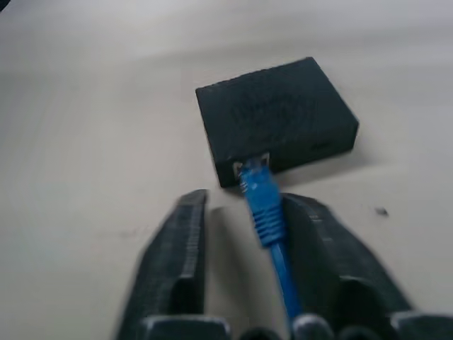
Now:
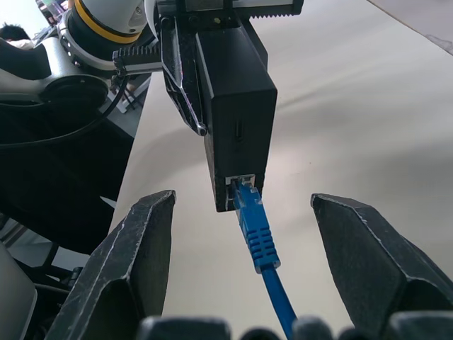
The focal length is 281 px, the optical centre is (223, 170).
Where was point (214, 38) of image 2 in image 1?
moved
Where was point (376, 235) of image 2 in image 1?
on the gripper
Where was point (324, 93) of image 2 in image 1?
out of view
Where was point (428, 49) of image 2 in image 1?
out of view
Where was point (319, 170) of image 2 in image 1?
[263, 15]
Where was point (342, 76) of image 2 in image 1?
out of view
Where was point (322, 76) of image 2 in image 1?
out of view
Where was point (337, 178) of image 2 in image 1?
[282, 25]
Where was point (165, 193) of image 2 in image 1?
on the gripper
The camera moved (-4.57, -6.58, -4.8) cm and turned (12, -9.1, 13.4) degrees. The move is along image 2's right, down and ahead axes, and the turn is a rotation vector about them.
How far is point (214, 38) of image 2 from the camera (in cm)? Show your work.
In image 1: it moved, so can't triangulate
Depth by eye ≈ 10.1 cm
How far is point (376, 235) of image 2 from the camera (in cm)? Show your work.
In image 1: it moves with the camera, so can't triangulate
Depth by eye ≈ 6.7 cm
